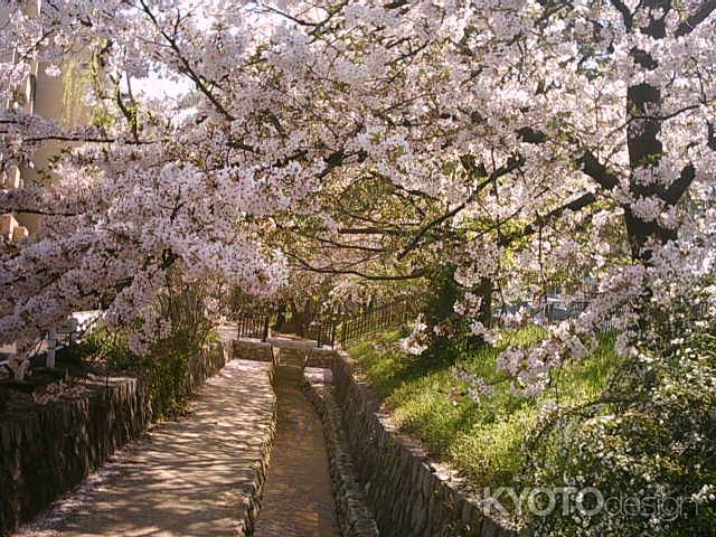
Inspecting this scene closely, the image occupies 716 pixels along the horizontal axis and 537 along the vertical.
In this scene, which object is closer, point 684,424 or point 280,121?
point 684,424

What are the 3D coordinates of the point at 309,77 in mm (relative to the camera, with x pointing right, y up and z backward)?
(-396, 1551, -6602)

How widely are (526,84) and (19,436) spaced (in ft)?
16.7

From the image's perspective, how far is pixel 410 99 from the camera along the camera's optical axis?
7.27 meters

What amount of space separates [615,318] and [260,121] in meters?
3.25

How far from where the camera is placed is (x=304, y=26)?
301 inches

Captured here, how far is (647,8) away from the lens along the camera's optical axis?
288 inches

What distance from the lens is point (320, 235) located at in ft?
32.5

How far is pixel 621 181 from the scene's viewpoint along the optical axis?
707 centimetres

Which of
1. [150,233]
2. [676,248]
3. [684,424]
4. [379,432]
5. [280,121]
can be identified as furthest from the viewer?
[379,432]

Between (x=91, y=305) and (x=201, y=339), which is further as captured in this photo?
(x=201, y=339)

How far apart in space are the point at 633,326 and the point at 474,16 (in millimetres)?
2919

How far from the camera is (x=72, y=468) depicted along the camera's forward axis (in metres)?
7.32

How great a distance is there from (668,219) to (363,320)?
1880 centimetres

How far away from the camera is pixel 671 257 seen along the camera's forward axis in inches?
215

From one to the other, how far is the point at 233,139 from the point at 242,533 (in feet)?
10.8

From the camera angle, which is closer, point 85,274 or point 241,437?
point 85,274

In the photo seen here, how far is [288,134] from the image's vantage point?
267 inches

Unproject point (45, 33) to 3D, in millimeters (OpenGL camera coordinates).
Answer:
(-2722, 2050, -7066)

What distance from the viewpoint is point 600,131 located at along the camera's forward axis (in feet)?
23.2

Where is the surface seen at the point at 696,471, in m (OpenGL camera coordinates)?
(1.54, -0.92, -3.70)

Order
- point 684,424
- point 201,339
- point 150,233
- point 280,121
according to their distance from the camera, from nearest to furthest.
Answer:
1. point 684,424
2. point 150,233
3. point 280,121
4. point 201,339

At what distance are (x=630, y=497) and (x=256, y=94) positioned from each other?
170 inches
